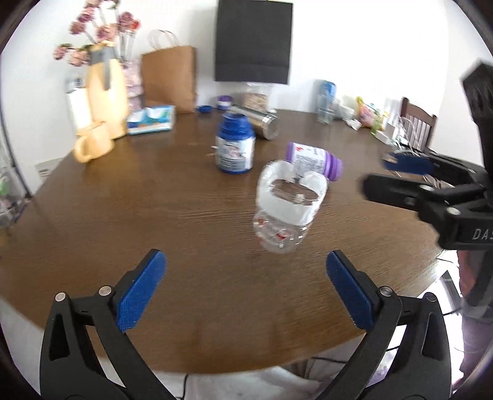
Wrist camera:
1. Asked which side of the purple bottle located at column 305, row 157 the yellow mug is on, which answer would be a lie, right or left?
Right
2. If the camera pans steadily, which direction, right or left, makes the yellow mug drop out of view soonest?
Right
